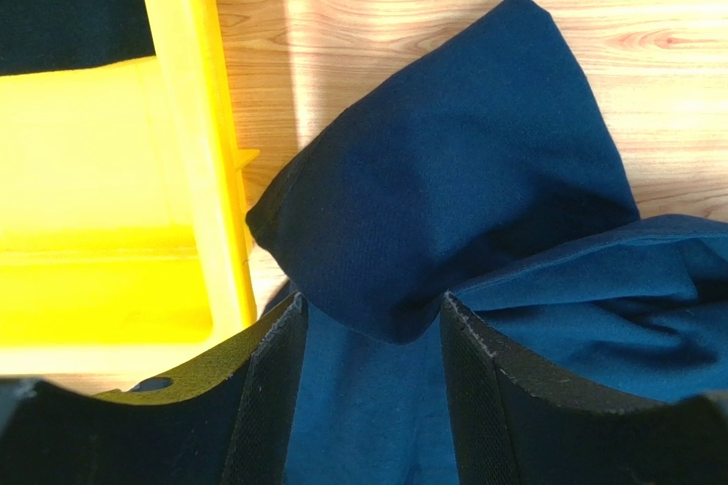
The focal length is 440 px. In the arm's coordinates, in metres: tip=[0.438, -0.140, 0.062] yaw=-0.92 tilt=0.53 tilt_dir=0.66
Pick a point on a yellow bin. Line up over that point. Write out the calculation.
Yellow bin: pixel (94, 241)
Going straight down, the gripper lands at: (372, 301)
Error right in the picture ≈ -0.126 m
Error up in the picture ≈ 0.005 m
Picture right, in the arm's axes = (cos(yaw), sin(yaw)) = (cos(-0.92), sin(-0.92)) = (0.606, -0.796)
Picture up, in the arm's axes = (-sin(yaw), cos(yaw)) = (0.796, 0.606)
Move = error right * picture right + error up * picture up = -0.126 * (0.606, -0.796) + 0.005 * (0.796, 0.606) = (-0.072, 0.103) m
Target = tip + move = (0.438, -0.140) + (-0.072, 0.103) = (0.366, -0.037) m
Length of the move = sqrt((-0.072)^2 + 0.103^2) = 0.126 m
Lined up before moving (within 0.02 m)? 0.126 >= 0.02, so no
